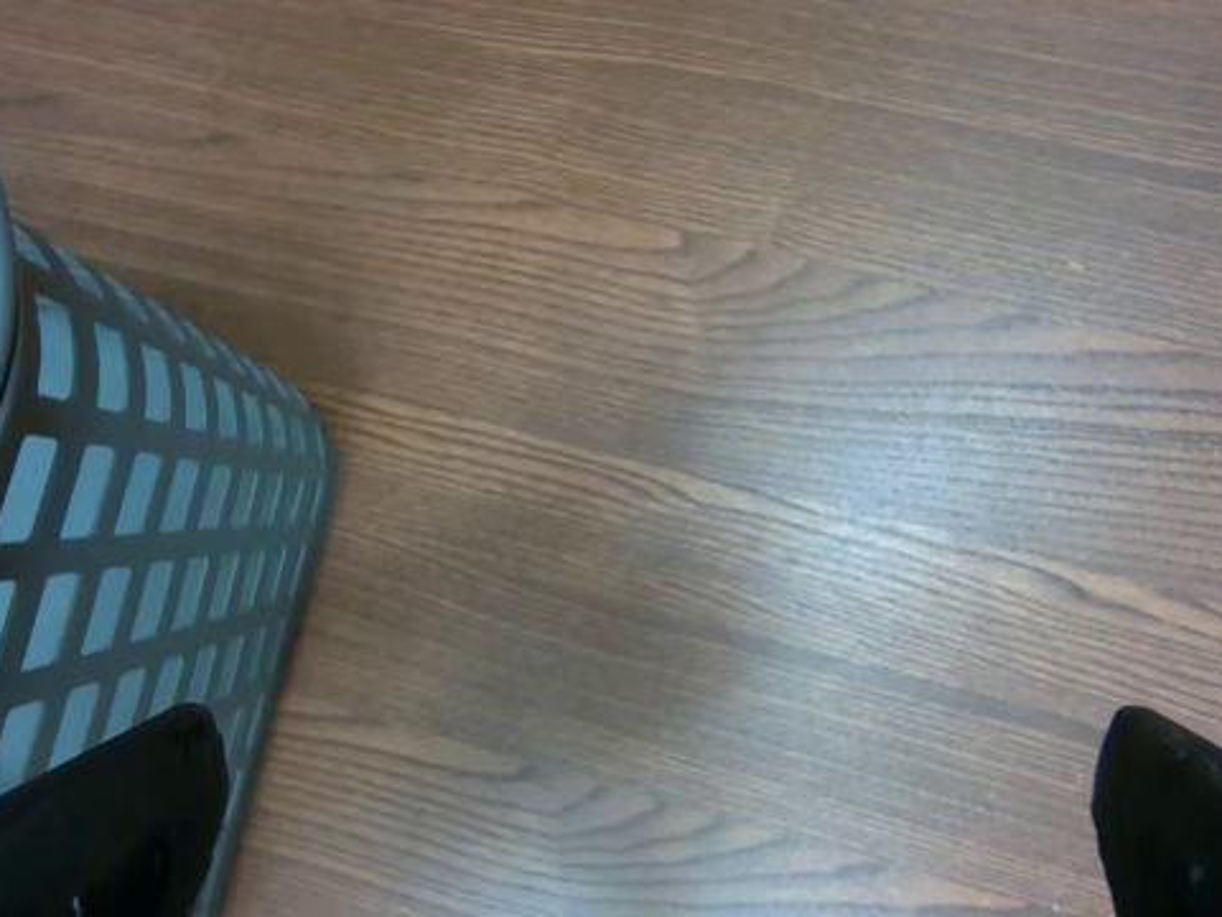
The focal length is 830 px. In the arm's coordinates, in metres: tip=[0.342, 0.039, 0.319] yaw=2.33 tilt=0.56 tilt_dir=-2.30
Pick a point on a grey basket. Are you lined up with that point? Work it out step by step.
Grey basket: at (80, 497)
Where the gripper would land: (679, 590)
Gap right in the picture ≈ -0.159 m
Gap up in the picture ≈ 0.035 m
Picture right, in the arm's axes = (cos(yaw), sin(yaw)) = (cos(2.33), sin(2.33)) = (-0.688, 0.725)
Picture up, in the arm's axes = (-sin(yaw), cos(yaw)) = (-0.725, -0.688)
Move = gap right · picture right + gap up · picture up = -0.159 · (-0.688, 0.725) + 0.035 · (-0.725, -0.688) = (0.084, -0.139) m
Goal = tip + move = (0.342, 0.039) + (0.084, -0.139) = (0.426, -0.100) m
Length of the move = √(0.084² + (-0.139)²) = 0.162 m
Lined up (within 0.02 m)? 0.162 ≥ 0.02, so no
